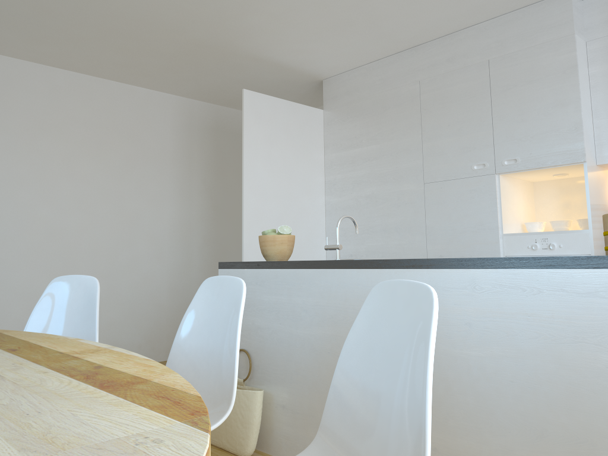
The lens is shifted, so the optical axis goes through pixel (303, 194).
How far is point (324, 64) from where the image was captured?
4724 millimetres

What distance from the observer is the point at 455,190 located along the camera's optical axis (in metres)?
3.99

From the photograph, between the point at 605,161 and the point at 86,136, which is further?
the point at 86,136

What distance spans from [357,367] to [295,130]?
370 cm

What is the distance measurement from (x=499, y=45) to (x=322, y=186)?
198 cm

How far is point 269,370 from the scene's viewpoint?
104 inches

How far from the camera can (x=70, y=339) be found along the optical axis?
1.55m

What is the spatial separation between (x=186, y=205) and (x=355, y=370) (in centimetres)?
446

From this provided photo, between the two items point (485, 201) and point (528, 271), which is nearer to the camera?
point (528, 271)

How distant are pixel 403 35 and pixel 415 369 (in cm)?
352

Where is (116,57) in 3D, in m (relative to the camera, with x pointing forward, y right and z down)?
(4.50, -1.61, -1.18)

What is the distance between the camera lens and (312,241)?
4.81 metres

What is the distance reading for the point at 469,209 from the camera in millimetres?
3883

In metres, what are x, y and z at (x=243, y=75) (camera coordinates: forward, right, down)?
(4.97, -0.58, -1.13)

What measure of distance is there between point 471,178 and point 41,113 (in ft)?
12.0

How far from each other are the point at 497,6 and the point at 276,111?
1.96 m

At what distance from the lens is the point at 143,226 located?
202 inches

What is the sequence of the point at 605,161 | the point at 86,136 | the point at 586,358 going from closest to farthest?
the point at 586,358
the point at 605,161
the point at 86,136

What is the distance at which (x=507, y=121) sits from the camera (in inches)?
147

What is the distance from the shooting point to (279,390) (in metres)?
2.59

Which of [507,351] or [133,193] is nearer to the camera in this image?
[507,351]

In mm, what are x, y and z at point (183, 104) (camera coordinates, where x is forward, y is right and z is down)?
(5591, -1279, -964)

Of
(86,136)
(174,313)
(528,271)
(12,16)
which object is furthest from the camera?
(174,313)
